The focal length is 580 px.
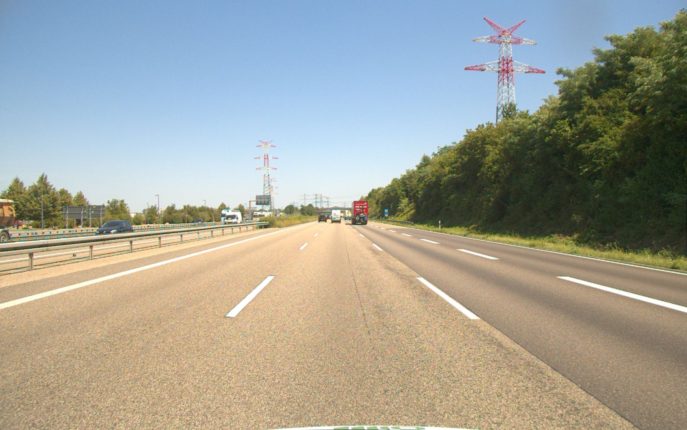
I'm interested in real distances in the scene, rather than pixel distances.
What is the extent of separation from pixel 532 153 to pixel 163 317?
126 ft

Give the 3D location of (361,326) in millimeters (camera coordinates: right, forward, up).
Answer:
(181, 8299, -1579)

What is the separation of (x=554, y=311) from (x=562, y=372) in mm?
3773

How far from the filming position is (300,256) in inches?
892

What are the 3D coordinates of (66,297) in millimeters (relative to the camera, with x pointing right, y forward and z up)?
(-5319, 10868, -1543)

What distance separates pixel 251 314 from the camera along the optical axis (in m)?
9.22

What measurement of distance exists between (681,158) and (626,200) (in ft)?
11.3

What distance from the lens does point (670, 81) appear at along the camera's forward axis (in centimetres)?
2436

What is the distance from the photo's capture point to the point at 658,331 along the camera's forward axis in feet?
26.8

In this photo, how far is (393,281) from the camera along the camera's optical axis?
14059 millimetres

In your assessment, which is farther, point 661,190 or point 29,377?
point 661,190

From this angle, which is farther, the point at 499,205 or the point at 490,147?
the point at 490,147

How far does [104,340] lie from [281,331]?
2.23m

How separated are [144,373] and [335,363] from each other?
196cm

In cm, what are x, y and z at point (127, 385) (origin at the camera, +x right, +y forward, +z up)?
(-206, 536, -153)

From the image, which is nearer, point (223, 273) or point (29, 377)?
point (29, 377)

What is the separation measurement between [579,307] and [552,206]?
30.5 m

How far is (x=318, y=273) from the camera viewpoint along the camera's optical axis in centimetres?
1600

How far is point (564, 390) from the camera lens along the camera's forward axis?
207 inches

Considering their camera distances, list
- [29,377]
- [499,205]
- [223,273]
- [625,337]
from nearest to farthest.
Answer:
[29,377] → [625,337] → [223,273] → [499,205]

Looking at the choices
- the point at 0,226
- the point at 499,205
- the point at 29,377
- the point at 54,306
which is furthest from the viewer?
the point at 499,205

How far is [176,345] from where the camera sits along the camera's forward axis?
7028 mm

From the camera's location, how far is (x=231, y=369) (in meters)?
5.85
